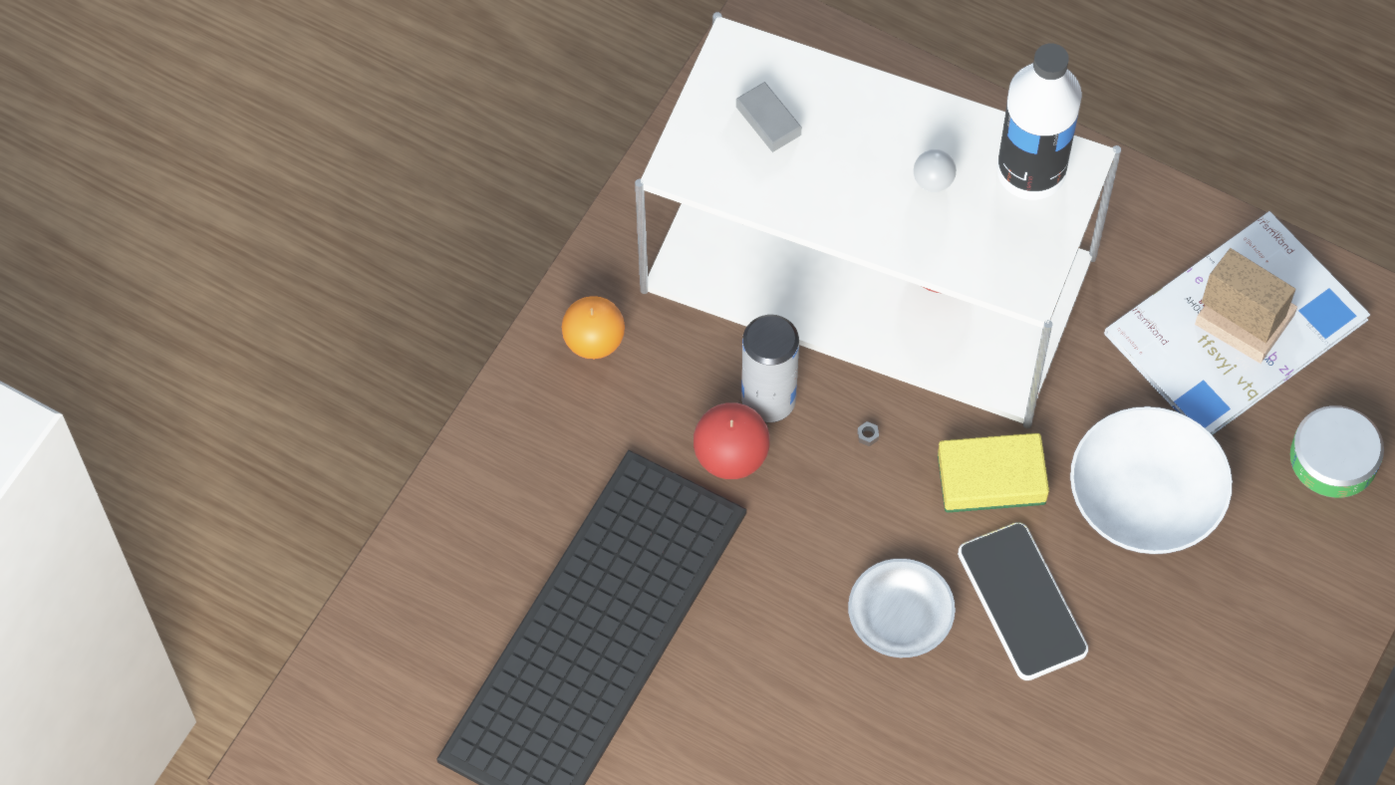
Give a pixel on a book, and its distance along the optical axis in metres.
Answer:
[1212, 364], 3.054 metres

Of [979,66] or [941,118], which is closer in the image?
[941,118]

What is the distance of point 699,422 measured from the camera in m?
2.99

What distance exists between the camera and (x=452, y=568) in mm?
2978

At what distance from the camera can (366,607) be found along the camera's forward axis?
296.1cm

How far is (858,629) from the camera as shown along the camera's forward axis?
2.93 meters

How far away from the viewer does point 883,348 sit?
10.056 ft

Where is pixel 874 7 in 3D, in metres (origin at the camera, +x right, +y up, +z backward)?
(0.241, 0.525, -4.277)

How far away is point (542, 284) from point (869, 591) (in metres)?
0.46

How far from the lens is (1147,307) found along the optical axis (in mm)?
3082

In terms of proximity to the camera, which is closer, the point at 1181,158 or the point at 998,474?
the point at 998,474

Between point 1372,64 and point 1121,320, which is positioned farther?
point 1372,64

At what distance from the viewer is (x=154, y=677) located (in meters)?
3.62

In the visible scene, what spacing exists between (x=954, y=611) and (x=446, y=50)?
5.218 ft

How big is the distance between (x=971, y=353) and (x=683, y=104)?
38.1cm

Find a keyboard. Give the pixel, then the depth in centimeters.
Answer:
[594, 631], 293.4 centimeters

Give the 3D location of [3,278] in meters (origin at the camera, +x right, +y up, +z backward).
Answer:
(-0.908, 0.149, -4.101)

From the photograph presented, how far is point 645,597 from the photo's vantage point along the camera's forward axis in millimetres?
2945

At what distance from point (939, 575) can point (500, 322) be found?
125.1cm
